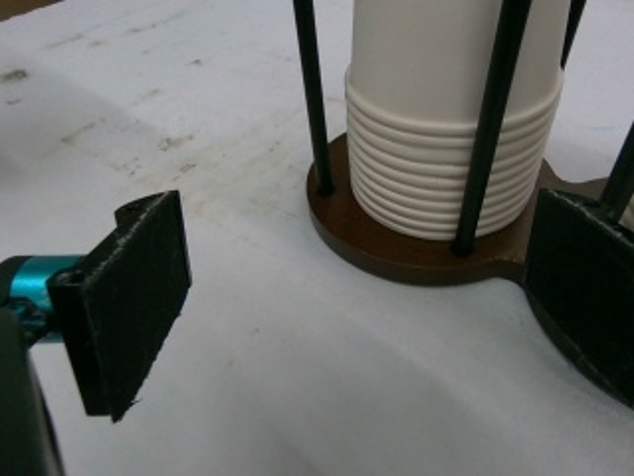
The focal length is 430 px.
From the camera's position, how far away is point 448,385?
134 millimetres

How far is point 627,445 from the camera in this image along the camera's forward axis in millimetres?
116

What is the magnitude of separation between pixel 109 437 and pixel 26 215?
141 mm

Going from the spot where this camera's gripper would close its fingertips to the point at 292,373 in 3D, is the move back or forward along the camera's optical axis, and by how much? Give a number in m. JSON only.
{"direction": "forward", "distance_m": 0.030}

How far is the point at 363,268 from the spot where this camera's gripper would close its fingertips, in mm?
57

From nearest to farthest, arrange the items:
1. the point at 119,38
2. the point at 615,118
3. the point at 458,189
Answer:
the point at 458,189 → the point at 615,118 → the point at 119,38

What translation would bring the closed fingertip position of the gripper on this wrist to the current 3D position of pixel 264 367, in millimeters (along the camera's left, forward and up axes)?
(28, 33, -37)

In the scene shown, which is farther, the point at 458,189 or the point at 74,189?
the point at 74,189

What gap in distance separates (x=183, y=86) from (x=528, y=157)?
0.248 meters

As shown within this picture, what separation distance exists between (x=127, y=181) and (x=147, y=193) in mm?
19

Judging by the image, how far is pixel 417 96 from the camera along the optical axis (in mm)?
128

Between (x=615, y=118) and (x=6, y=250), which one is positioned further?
(x=615, y=118)

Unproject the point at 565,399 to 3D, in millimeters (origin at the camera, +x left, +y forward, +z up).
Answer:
(-74, 126, -48)

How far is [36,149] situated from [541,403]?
298 mm

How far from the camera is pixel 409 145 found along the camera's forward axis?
13.8 centimetres

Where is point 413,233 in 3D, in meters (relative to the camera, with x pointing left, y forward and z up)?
(-0.036, 0.162, 0.002)

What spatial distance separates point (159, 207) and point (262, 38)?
0.310 m

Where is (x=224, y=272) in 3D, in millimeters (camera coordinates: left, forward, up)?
(38, 178, -14)

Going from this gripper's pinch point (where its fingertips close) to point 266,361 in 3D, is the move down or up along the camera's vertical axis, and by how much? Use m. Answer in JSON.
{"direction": "down", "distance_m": 0.036}

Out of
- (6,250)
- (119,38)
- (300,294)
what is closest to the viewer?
(300,294)

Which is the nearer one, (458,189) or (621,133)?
(458,189)

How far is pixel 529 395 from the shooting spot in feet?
0.422

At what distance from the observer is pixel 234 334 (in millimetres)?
156

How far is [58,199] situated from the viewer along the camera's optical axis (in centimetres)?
22.8

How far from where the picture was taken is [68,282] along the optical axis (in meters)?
0.065

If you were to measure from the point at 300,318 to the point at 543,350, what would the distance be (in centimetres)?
8.2

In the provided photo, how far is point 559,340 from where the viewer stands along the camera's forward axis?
0.138 metres
